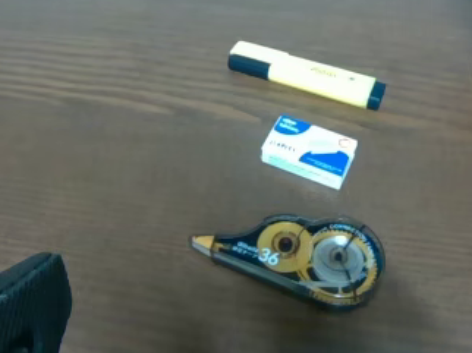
### Along the approach axis, how far is the yellow highlighter near <255, 60> ahead of the jaws? No need to be exact.
about 10 inches

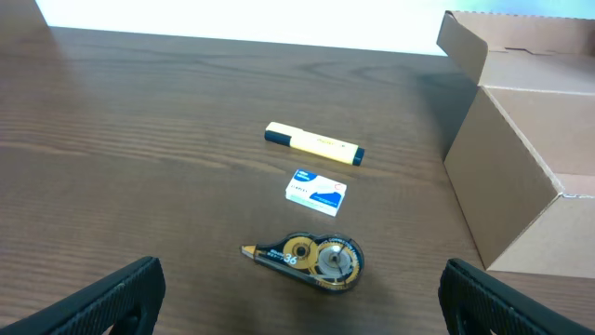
### Along the approach axis, how far is the yellow highlighter near <290, 136> ahead of the jaws? No need to be exact.
about 10 inches

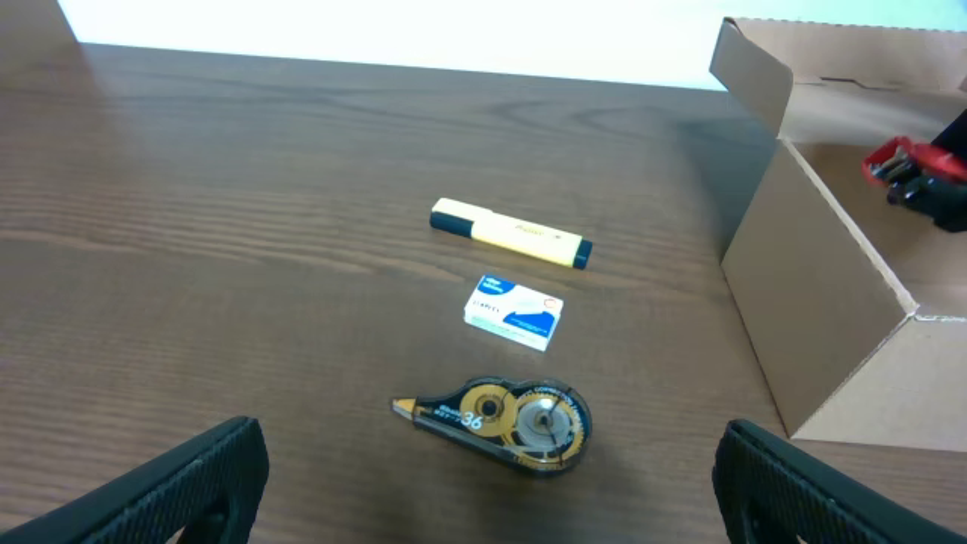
### Along the approach axis, how far is the yellow highlighter near <458, 218> ahead of the jaws? No need to be exact.
about 10 inches

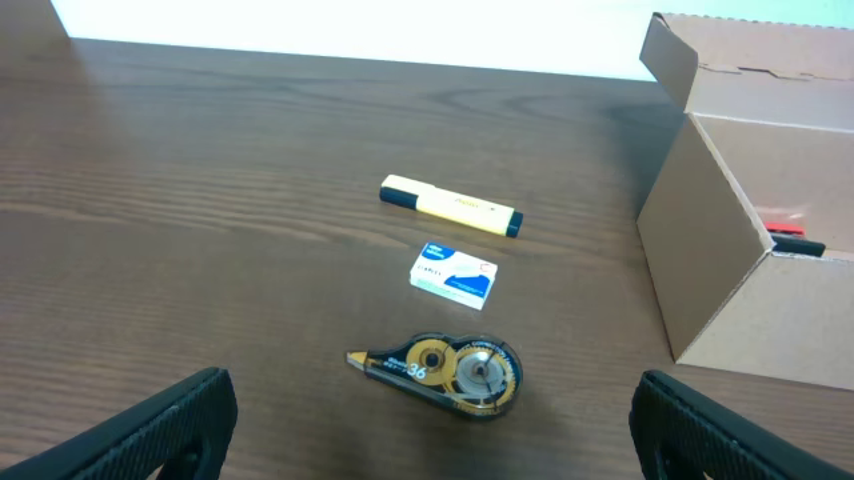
### Along the approach axis, how far is the yellow highlighter near <404, 192> ahead of the jaws? No need to be exact.
about 10 inches

